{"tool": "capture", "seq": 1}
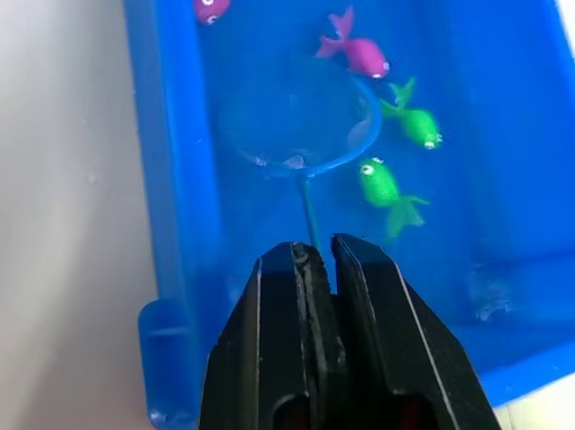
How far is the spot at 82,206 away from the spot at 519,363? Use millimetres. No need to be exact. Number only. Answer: 161
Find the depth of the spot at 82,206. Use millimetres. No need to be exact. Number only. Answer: 162
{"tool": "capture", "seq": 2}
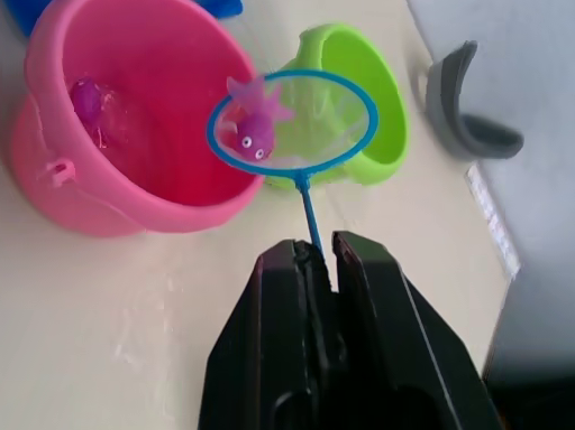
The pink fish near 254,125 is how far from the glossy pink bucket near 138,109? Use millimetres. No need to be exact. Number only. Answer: 93
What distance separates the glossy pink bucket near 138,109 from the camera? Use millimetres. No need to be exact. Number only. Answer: 251
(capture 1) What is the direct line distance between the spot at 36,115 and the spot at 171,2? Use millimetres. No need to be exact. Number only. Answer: 80
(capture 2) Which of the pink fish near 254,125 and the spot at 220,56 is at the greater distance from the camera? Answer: spot at 220,56
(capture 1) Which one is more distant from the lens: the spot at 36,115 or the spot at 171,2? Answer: spot at 36,115
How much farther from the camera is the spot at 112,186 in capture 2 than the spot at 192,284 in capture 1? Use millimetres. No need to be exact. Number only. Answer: 68
